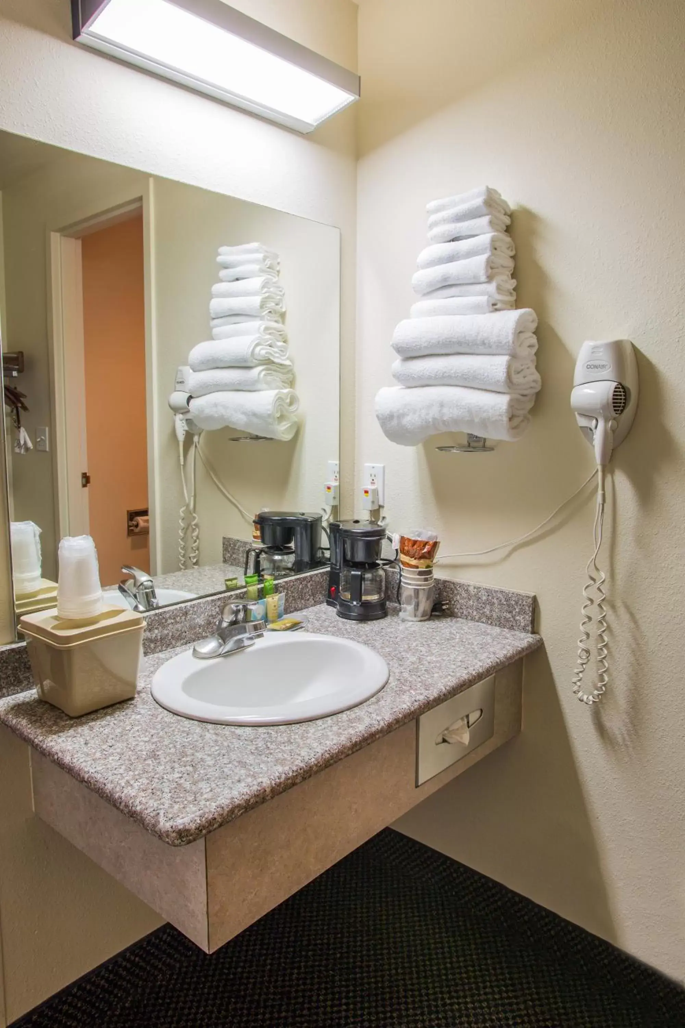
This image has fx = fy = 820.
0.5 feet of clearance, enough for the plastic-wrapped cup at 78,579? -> yes
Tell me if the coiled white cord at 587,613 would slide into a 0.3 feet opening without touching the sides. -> yes
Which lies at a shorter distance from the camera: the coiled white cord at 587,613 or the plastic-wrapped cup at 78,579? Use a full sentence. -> Weighing the coiled white cord at 587,613 against the plastic-wrapped cup at 78,579 for camera distance, the nearer is the plastic-wrapped cup.
